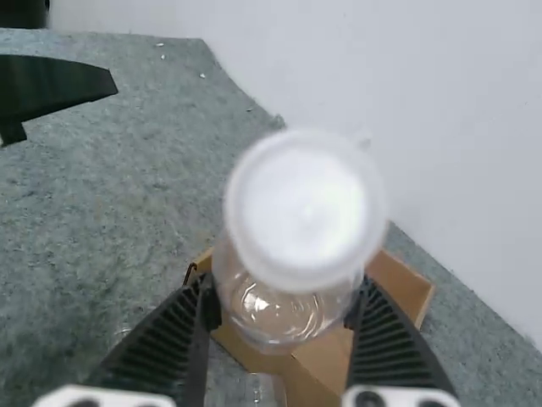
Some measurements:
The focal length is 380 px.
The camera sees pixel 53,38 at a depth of 51.1 centimetres.
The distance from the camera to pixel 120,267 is 29.5 centimetres.
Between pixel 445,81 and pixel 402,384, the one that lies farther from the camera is pixel 445,81.
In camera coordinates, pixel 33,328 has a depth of 24.2 centimetres.
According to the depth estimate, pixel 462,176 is 41.0 centimetres from the camera.
